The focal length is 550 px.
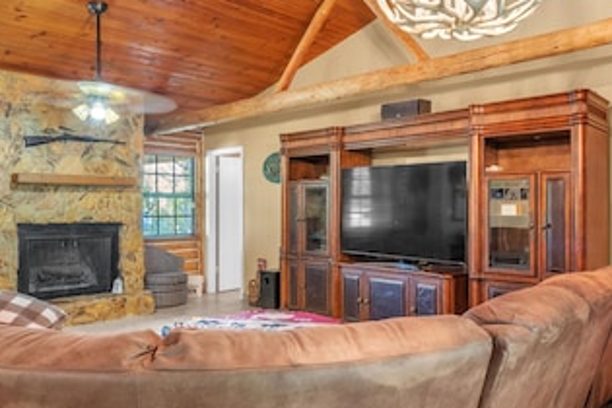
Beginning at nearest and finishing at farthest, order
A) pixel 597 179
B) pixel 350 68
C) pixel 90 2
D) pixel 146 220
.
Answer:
pixel 597 179, pixel 90 2, pixel 350 68, pixel 146 220

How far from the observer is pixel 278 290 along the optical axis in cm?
638

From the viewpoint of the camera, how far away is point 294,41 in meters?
6.37

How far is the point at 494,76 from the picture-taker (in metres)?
4.78

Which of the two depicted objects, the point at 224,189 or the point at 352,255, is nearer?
the point at 352,255

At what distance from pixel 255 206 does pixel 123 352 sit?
610cm

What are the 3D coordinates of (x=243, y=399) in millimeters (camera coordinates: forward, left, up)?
(1174, 127, -415)

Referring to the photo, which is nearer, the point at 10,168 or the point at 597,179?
the point at 597,179

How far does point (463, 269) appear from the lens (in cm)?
469

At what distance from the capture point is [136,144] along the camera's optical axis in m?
6.72

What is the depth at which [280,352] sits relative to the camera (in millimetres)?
1208

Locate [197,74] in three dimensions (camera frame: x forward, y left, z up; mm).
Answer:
(6604, 1242, 1503)

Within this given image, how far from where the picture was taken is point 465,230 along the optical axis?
463cm

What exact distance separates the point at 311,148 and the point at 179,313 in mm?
2534

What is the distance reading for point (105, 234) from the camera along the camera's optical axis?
6.46 metres

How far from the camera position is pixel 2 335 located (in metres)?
1.35

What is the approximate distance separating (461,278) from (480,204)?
0.69 metres

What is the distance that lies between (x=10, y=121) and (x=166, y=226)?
2629 millimetres

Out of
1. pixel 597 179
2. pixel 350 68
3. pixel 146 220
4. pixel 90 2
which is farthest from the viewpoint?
pixel 146 220

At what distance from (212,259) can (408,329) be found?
706cm

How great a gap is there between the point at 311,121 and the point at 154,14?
208 centimetres

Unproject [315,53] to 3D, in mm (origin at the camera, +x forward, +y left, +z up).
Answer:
(6572, -140, 1782)

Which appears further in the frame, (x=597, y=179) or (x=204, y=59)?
(x=204, y=59)
